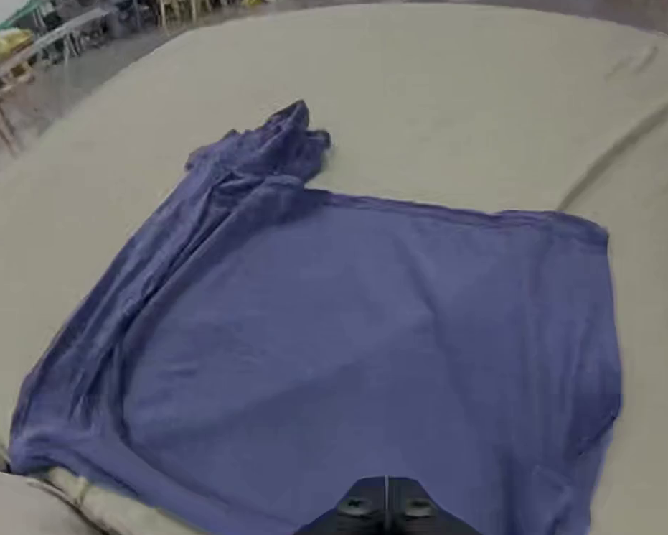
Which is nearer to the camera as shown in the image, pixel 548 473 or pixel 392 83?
pixel 548 473

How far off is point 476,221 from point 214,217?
0.943 feet

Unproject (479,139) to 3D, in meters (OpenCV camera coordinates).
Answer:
(0.190, -0.174, 0.507)

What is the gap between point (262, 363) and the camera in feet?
1.068

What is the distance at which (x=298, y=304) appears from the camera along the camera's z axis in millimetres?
362

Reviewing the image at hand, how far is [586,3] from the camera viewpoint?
3.345m

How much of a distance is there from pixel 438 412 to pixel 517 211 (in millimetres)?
237

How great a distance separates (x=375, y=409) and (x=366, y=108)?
492 millimetres

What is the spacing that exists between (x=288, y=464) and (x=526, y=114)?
56.4 cm

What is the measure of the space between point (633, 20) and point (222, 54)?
4275 mm

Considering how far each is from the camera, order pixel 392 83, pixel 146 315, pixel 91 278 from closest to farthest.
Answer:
pixel 146 315, pixel 91 278, pixel 392 83

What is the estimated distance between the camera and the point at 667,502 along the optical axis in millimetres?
179

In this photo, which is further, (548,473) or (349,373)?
(349,373)

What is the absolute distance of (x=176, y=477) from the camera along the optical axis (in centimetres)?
27.1

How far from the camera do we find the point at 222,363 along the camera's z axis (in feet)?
1.091

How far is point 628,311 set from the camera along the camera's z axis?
0.946 feet

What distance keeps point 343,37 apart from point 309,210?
710 millimetres

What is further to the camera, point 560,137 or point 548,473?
point 560,137

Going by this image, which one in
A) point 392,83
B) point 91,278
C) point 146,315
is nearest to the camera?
point 146,315

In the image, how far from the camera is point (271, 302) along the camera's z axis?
370mm

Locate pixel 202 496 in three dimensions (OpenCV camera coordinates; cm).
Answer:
(-9.9, 16.2, 25.6)

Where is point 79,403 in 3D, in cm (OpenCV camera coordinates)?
(-23.8, 11.8, 31.8)

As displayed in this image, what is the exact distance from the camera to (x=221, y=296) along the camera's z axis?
1.267ft
